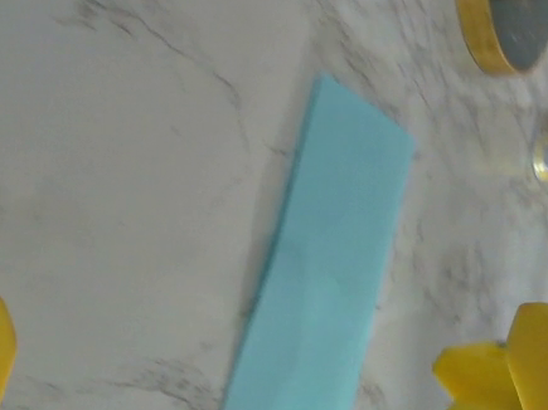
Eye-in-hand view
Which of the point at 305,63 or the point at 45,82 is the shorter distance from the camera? point at 45,82
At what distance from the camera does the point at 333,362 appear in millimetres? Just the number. 279
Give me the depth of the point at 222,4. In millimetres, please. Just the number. 190
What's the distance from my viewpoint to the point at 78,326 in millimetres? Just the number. 167
